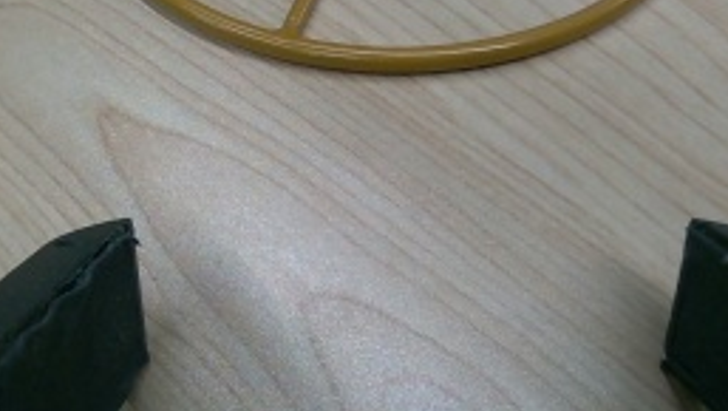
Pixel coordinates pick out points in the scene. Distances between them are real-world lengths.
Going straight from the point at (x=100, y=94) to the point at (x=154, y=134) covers 16 mm.
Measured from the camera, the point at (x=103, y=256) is 74 mm away.
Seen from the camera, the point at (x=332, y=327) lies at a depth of 100 mm.
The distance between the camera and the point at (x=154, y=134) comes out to 118 mm.
